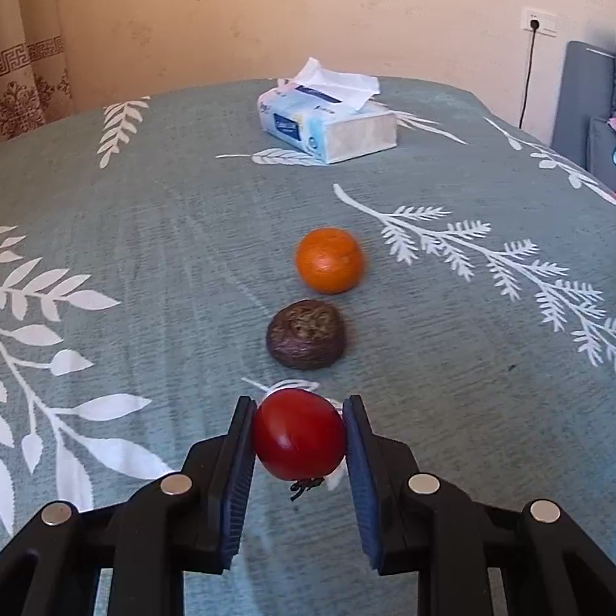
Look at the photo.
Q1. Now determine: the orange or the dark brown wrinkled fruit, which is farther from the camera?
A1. orange

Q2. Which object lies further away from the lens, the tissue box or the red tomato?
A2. tissue box

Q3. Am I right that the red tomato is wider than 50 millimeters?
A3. no

